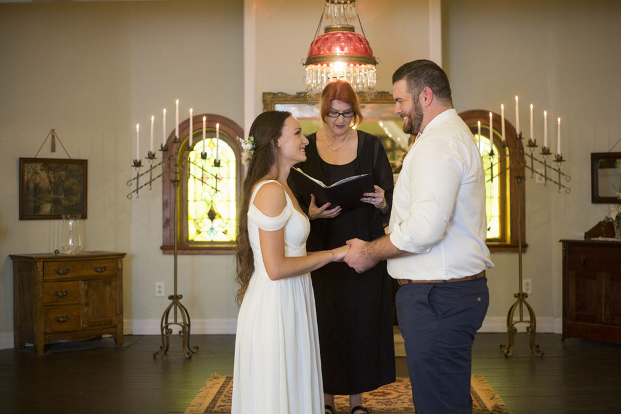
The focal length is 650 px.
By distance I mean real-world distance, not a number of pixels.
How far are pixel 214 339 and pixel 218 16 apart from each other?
3.03m

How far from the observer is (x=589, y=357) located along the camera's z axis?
16.4ft

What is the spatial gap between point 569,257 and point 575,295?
33 cm

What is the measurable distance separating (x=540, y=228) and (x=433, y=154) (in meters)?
4.31

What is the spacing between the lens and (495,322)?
602cm

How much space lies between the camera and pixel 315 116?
5691mm

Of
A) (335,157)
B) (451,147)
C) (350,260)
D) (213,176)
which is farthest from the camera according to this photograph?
(213,176)

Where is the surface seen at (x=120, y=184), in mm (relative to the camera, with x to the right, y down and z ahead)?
(-1772, -210, 6059)

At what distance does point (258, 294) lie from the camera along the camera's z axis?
7.68 ft

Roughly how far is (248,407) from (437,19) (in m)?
4.23

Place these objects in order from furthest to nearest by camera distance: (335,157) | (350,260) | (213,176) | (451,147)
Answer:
(213,176) → (335,157) → (350,260) → (451,147)

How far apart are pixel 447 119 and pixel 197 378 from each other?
9.74ft

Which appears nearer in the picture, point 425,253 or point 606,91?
point 425,253

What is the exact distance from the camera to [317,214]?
3051 millimetres

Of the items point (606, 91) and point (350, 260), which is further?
point (606, 91)

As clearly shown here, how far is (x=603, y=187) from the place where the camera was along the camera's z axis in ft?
19.2

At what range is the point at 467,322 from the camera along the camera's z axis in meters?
2.17

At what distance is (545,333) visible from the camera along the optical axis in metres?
5.99

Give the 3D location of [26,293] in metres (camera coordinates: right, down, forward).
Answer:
(-2.37, 0.72, 5.41)

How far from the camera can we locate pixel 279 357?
2273 mm

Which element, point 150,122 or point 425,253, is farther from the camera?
point 150,122

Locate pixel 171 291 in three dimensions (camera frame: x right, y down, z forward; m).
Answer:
(-1.31, 0.79, 6.10)

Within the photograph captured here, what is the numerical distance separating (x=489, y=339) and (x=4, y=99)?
15.6ft
